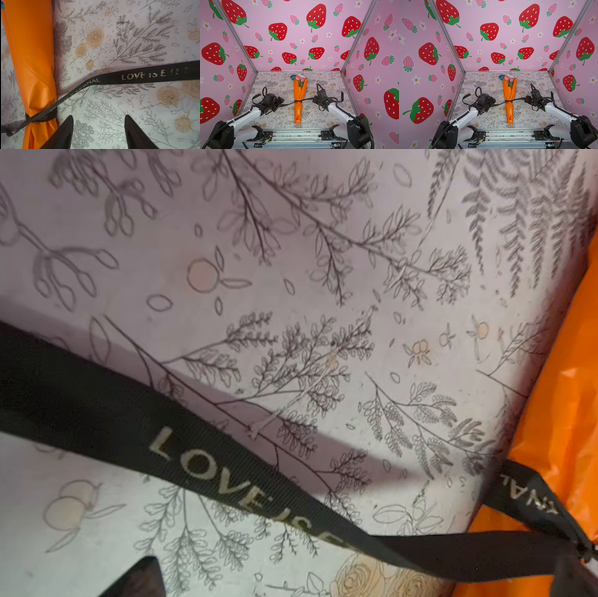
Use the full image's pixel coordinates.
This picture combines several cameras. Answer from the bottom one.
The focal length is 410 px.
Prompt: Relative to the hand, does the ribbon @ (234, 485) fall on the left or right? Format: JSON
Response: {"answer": "left"}

